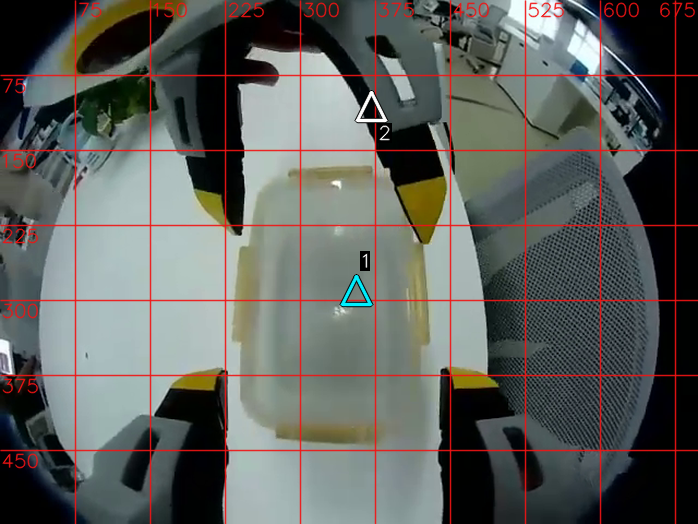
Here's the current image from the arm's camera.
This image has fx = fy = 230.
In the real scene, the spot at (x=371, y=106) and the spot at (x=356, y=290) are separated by 16 centimetres, point to point.
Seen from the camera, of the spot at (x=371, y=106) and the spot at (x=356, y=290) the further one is the spot at (x=356, y=290).
